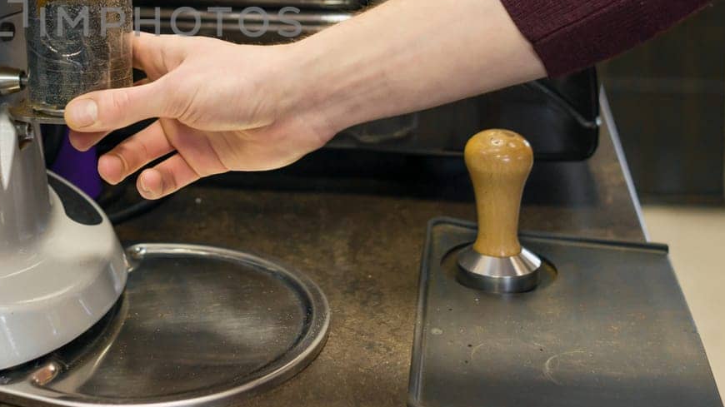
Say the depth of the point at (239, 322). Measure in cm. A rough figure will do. That's 103 centimeters.
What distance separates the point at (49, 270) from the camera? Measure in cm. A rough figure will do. About 99 centimeters.
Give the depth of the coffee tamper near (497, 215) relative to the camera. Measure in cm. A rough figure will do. Looks like 109 centimeters.
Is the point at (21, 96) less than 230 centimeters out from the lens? yes
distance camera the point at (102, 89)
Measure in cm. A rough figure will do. About 96 centimeters.
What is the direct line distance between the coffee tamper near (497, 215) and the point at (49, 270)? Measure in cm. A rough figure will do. 27 centimeters or so.
